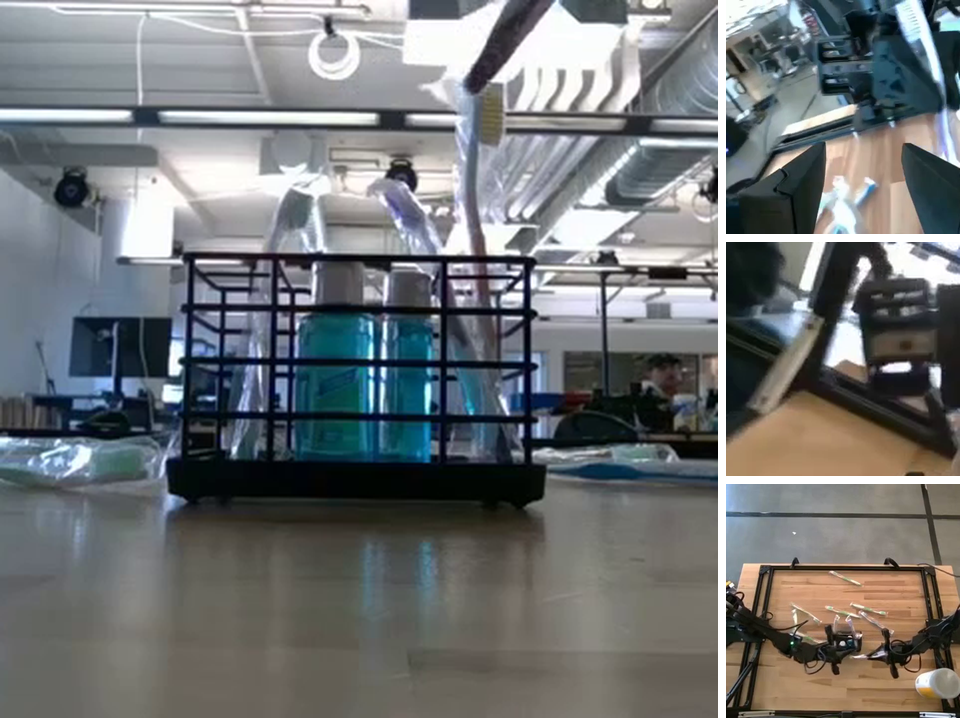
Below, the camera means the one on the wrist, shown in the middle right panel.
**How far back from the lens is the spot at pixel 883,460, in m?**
around 0.556 metres

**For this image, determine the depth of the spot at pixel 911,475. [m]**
around 0.097 metres

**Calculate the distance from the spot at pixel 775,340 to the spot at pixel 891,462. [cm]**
around 27.0 centimetres

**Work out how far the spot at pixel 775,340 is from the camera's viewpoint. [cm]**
around 71.5 centimetres

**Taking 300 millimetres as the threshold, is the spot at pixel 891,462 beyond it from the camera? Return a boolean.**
true

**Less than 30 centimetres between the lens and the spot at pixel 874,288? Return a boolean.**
true

